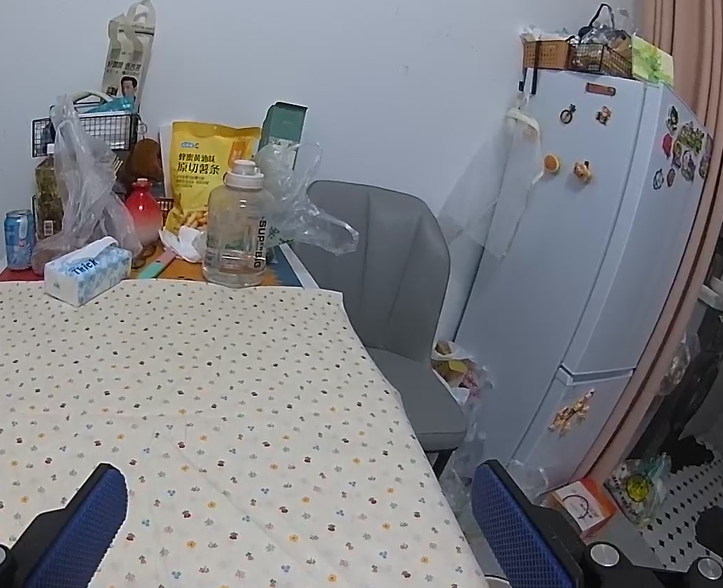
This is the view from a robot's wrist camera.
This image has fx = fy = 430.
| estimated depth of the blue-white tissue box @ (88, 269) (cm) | 58.8 |
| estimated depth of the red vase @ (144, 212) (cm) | 83.7 |
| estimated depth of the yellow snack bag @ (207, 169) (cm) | 89.7 |
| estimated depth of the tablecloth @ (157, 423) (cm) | 41.1 |
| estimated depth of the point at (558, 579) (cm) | 6.5 |
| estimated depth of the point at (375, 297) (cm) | 128.1 |
